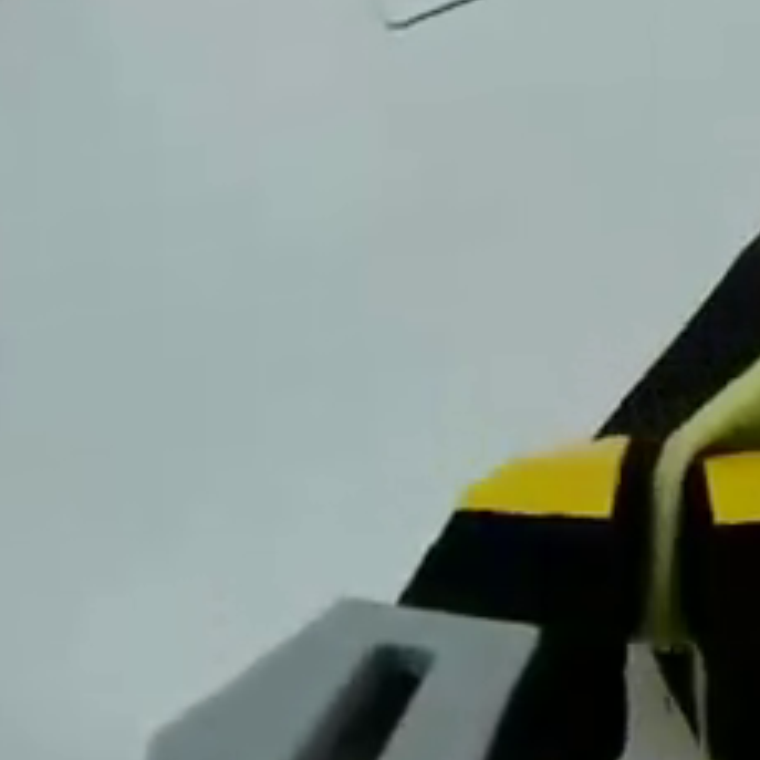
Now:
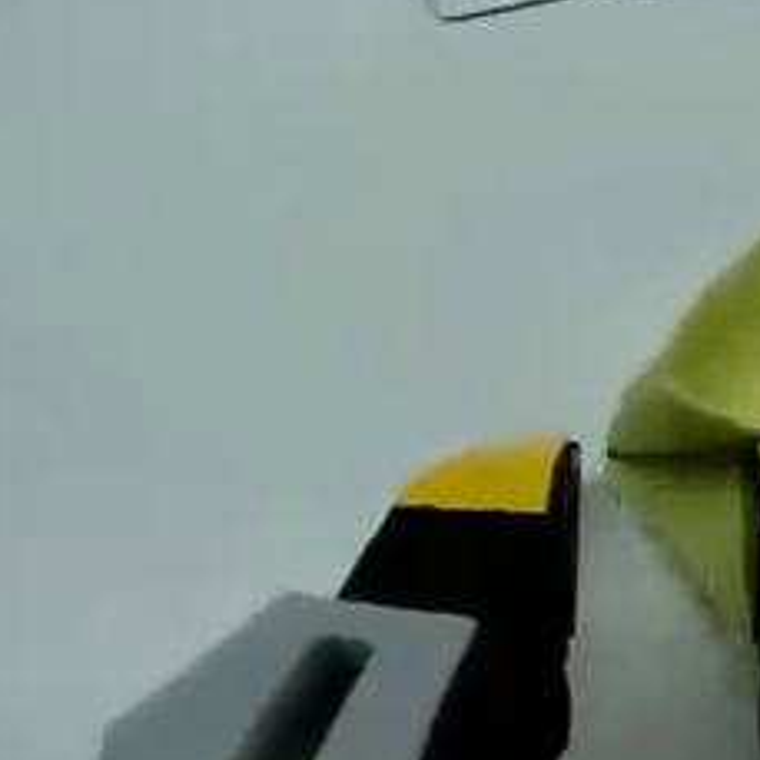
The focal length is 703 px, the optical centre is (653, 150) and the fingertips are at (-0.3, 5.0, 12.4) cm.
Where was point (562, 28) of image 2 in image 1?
[511, 17]
